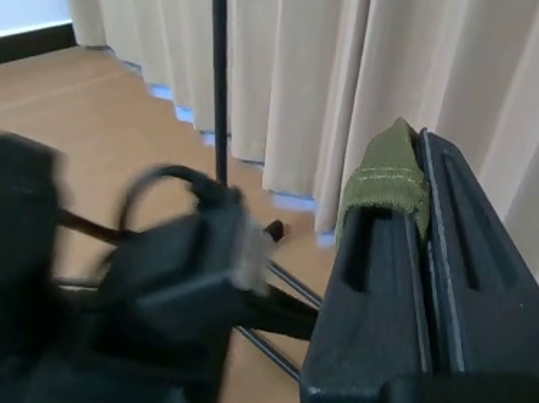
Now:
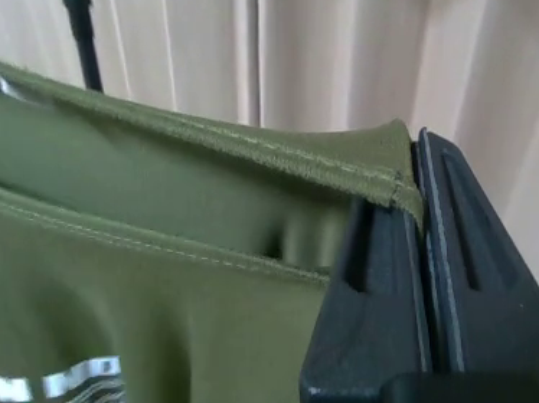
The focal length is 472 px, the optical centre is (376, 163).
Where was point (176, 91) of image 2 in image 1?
[286, 23]
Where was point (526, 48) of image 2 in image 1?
out of view
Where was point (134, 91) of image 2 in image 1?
[244, 21]
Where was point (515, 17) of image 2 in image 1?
out of view
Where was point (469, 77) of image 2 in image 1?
out of view
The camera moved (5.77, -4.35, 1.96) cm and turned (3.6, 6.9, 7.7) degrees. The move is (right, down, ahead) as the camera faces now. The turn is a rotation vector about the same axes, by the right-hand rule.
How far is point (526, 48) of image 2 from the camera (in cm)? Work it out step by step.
In image 1: out of view, so can't triangulate
Depth ~ 60.4 cm
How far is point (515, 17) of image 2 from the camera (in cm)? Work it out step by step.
In image 1: out of view, so can't triangulate
Depth ~ 59.8 cm
